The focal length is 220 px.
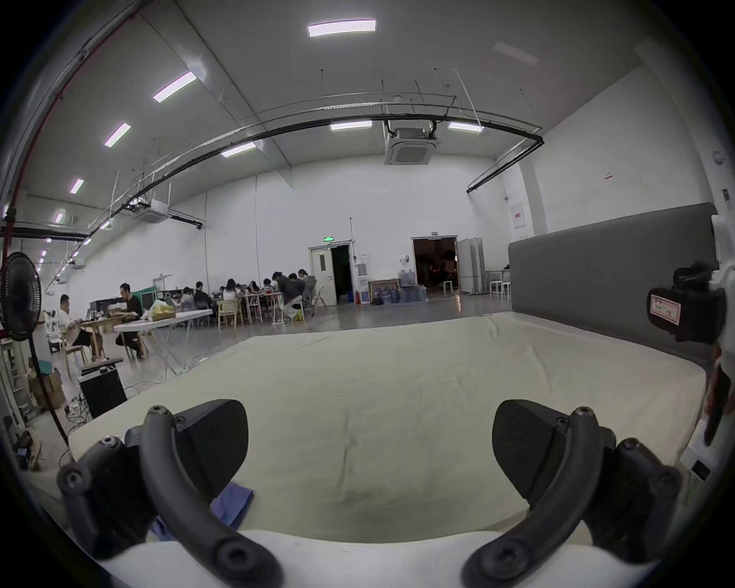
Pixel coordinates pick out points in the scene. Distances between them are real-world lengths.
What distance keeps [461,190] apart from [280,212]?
6.633m

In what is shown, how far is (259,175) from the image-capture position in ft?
22.323

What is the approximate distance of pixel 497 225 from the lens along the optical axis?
7155 mm

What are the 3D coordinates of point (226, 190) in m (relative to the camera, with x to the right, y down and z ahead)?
(-5.536, -4.068, 6.752)

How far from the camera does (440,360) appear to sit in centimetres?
78.2

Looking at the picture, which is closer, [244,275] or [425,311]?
[425,311]

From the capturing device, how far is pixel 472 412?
0.430 metres

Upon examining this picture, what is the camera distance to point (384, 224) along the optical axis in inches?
279.55

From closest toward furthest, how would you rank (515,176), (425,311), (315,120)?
1. (315,120)
2. (425,311)
3. (515,176)

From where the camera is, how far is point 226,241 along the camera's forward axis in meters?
6.914

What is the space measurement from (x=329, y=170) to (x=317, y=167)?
0.488 m

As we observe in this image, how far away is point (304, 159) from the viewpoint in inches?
257.64

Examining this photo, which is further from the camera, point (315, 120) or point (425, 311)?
point (425, 311)

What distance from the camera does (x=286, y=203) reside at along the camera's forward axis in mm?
6932

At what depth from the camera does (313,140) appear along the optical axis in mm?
5535

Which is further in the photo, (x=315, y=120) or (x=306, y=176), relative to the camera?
(x=306, y=176)

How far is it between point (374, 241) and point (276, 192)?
3998mm

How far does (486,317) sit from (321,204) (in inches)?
272.86

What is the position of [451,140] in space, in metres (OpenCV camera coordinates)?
(2.869, -5.314, 5.955)

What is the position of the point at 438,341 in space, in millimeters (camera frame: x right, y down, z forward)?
(341, 228, 1004)

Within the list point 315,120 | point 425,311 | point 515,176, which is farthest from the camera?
point 515,176

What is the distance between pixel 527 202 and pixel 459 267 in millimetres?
3547

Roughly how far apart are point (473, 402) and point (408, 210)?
742.1cm
